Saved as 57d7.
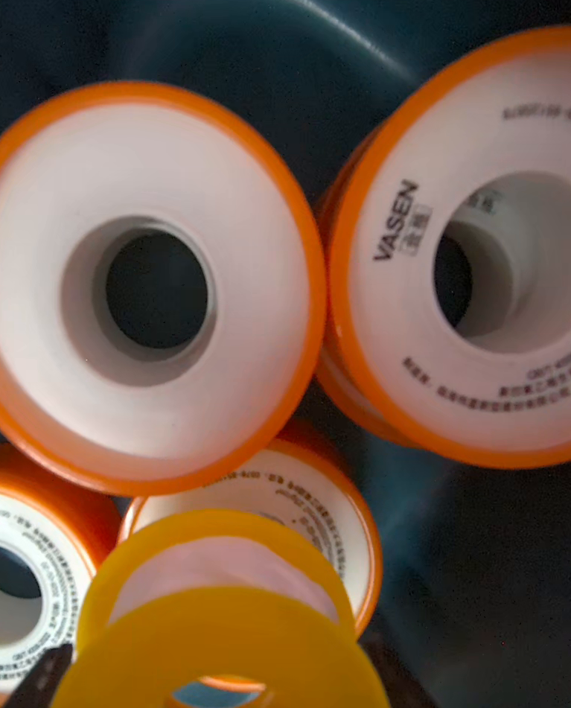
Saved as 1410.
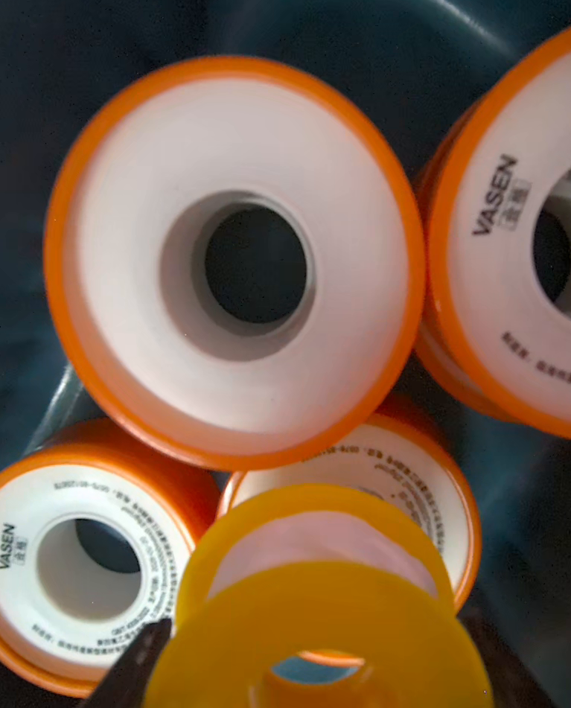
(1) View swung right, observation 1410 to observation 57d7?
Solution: yes
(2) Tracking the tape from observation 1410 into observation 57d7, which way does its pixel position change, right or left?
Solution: left
